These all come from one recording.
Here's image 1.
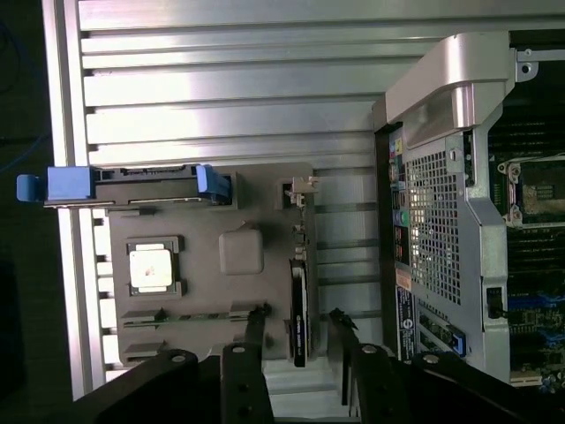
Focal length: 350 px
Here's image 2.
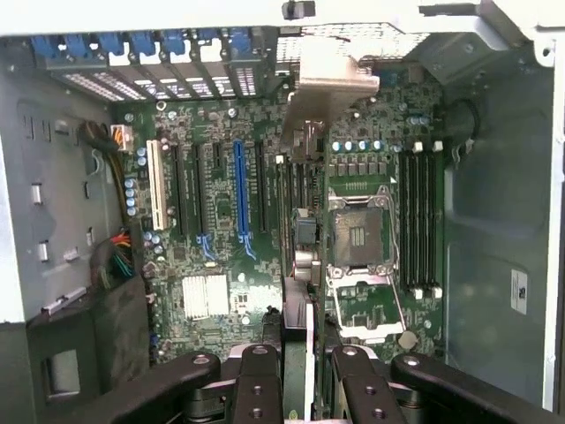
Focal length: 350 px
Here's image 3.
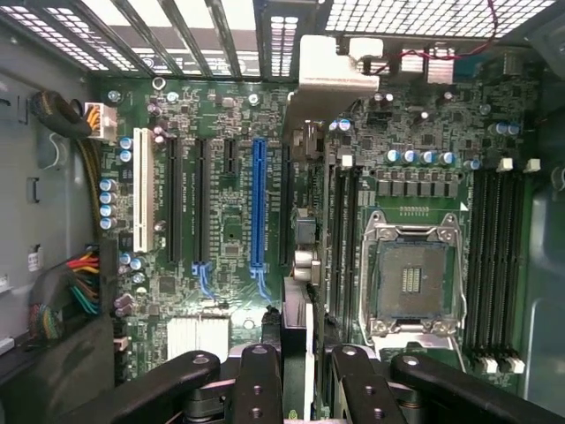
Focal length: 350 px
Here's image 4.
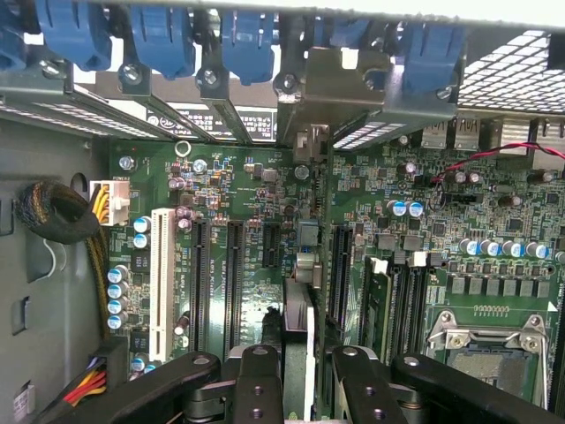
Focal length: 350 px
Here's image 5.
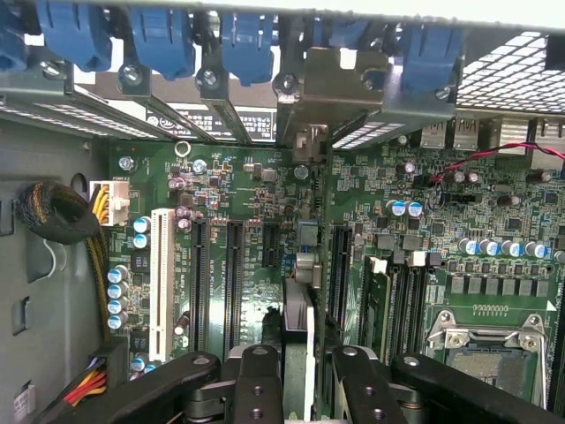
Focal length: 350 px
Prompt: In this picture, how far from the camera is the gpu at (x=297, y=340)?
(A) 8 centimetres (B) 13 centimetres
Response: (B)

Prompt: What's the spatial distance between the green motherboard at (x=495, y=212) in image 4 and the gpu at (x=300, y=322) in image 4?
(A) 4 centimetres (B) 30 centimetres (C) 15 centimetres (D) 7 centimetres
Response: (C)

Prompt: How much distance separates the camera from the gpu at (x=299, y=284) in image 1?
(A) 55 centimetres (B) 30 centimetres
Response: (B)

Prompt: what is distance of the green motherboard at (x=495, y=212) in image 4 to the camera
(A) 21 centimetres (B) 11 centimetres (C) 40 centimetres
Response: (A)

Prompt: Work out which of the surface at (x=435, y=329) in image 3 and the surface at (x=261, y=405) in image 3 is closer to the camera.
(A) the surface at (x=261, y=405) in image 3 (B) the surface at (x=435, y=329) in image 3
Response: (A)

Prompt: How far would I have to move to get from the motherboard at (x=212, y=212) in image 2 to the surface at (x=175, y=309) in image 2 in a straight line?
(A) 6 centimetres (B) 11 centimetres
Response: (B)

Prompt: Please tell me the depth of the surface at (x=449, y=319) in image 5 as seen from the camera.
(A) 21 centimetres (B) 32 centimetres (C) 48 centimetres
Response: (A)

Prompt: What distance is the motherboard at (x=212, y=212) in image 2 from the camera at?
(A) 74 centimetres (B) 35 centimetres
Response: (B)

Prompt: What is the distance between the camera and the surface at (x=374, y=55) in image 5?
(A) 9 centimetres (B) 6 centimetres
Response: (A)

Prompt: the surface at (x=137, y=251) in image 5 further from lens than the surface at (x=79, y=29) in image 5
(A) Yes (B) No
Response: (A)

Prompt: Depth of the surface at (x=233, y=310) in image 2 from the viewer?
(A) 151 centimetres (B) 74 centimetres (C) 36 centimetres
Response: (C)

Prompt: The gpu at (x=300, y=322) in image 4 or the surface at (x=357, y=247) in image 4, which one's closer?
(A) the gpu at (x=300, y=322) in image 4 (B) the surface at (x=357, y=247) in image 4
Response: (A)

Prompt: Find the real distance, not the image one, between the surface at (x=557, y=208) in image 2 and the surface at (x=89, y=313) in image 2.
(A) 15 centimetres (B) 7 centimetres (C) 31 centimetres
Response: (C)

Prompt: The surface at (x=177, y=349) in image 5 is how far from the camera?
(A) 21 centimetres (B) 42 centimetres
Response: (A)

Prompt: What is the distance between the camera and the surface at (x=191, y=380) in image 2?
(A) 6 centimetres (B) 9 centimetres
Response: (B)

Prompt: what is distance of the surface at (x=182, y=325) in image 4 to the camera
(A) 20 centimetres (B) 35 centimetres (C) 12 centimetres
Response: (A)

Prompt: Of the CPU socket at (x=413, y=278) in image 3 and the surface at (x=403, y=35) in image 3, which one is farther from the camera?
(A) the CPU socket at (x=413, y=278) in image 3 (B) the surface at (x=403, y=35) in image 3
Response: (A)

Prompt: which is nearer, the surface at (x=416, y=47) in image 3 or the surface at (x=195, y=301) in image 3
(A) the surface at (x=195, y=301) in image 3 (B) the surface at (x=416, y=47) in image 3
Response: (B)

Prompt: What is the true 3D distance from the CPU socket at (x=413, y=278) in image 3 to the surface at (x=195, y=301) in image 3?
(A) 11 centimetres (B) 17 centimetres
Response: (B)

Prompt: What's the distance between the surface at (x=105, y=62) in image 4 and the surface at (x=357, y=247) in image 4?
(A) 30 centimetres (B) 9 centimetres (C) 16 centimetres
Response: (C)

